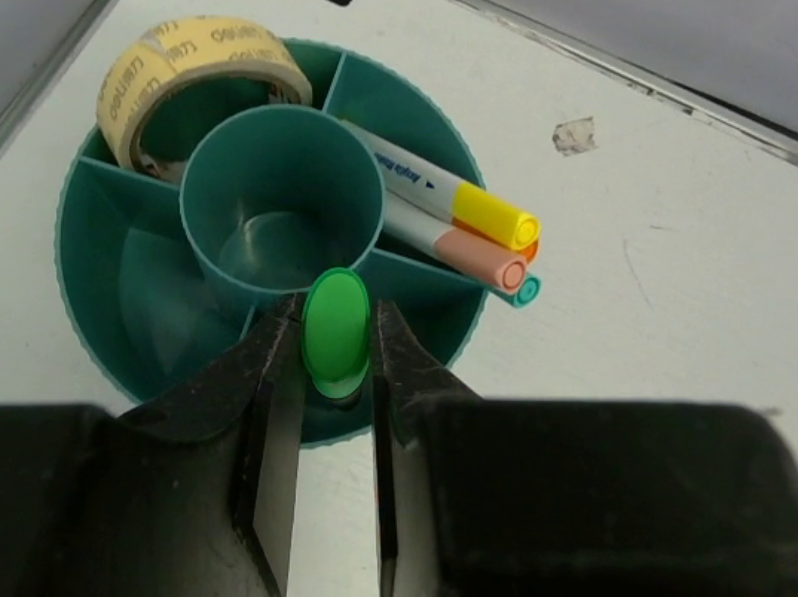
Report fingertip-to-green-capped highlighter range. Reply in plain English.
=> Straight-line range from the fingertips to the green-capped highlighter: 20 mm.
